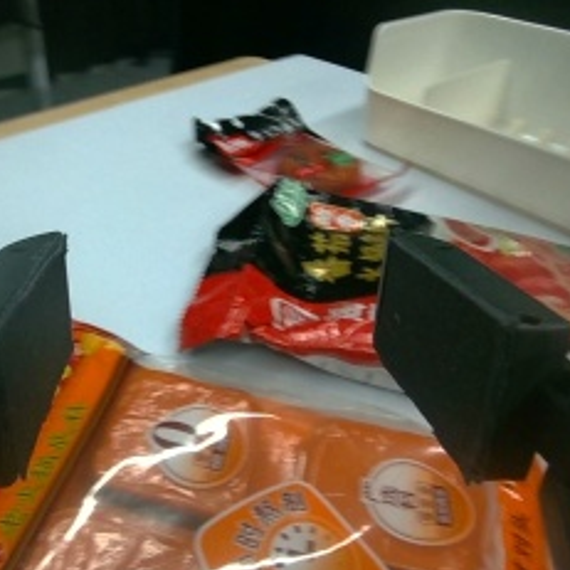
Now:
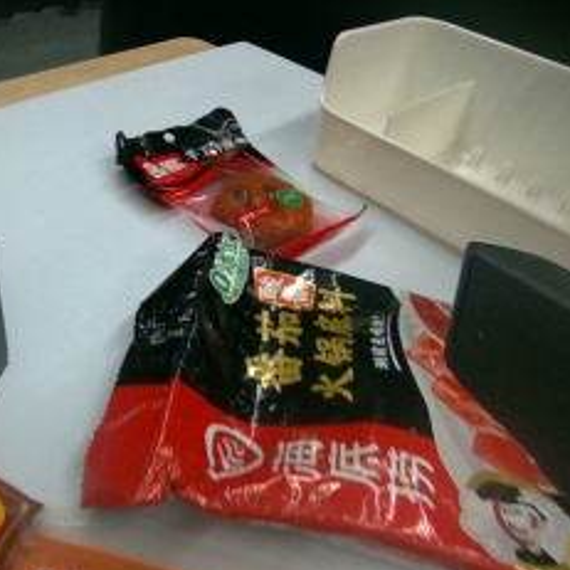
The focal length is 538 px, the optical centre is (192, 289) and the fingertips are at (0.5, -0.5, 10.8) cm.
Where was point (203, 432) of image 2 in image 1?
[270, 299]
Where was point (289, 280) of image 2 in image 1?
[339, 210]
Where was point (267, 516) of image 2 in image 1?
[321, 348]
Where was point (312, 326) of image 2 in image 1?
[358, 240]
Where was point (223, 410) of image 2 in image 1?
[286, 292]
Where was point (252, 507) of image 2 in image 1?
[309, 343]
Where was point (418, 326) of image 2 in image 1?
[448, 235]
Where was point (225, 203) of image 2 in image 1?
[286, 164]
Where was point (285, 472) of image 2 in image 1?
[334, 323]
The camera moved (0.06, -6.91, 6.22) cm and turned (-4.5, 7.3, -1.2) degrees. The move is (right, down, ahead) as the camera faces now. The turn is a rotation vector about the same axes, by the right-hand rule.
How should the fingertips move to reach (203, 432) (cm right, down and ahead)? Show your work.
In image 1: (270, 299)
Lens distortion: small
Corrected for the turn = (270, 299) rotated by (4.5, -7.3, 1.2) degrees = (201, 258)
Parallax in y = 258 − 432 = -174 px
Pixels from centre = 258 − 289 = -31 px
Depth = (focal length × move down − pixels from centre × move ahead) / parallax = (538 × (-6.91) − (-31) × 6.22) / (-174) = (-3717.58 − (-192.82)) / (-174) = -3524.76 / (-174) = 20.3 cm
Right of the camera = (x − centre x) × depth / focal length = (203 − 192) × 20.3 / 538 = 0.4 cm
Down from the camera = (y − centre y) × depth / focal length = (432 − 289) × 20.3 / 538 = 5.4 cm
From the fingertips = (right, down, depth) − fingertips = (0.4, 5.4, 20.3) − (0.5, -0.5, 10.8) = (-0.1, 5.9, 9.5) cm
Between the fingers? no
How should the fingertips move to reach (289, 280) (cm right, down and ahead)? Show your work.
In image 1: (339, 210)
Lens distortion: small
Corrected for the turn = (339, 210) rotated by (4.5, -7.3, 1.2) degrees = (271, 171)
Parallax in y = 171 − 280 = -109 px
Pixels from centre = 171 − 289 = -118 px
Depth = (focal length × move down − pixels from centre × move ahead) / parallax = (538 × (-6.91) − (-118) × 6.22) / (-109) = (-3717.58 − (-733.96)) / (-109) = -2983.62 / (-109) = 27.4 cm
Right of the camera = (x − centre x) × depth / focal length = (289 − 192) × 27.4 / 538 = 4.9 cm
Down from the camera = (y − centre y) × depth / focal length = (280 − 289) × 27.4 / 538 = -0.5 cm
From the fingertips = (right, down, depth) − fingertips = (4.9, -0.5, 27.4) − (0.5, -0.5, 10.8) = (4.4, 0.0, 16.6) cm
Between the fingers? no
